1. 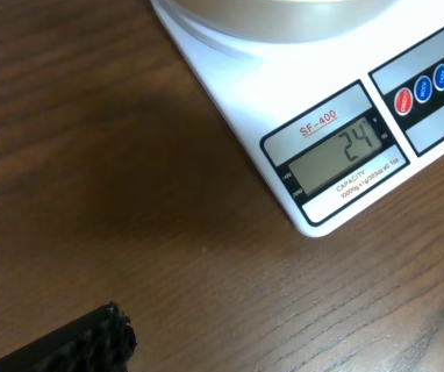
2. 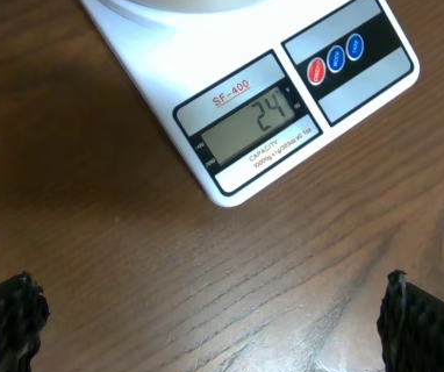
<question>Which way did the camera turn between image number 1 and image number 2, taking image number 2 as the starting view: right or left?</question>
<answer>left</answer>
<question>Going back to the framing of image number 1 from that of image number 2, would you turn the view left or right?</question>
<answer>left</answer>
